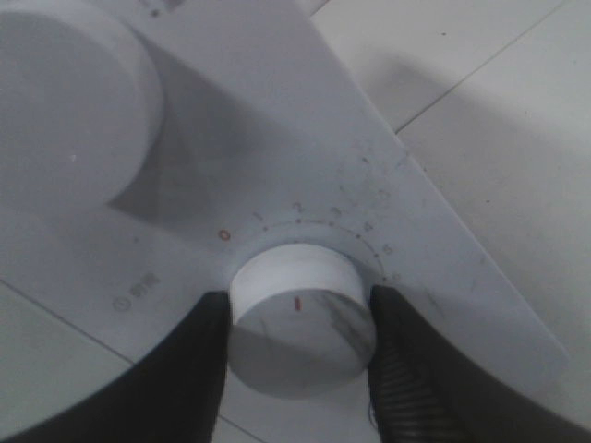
In the gripper's camera frame, the direction toward the round button at pixel x=80, y=91 is up.
Aligning the TCP with the round button at pixel x=80, y=91 requires a shift to the left.
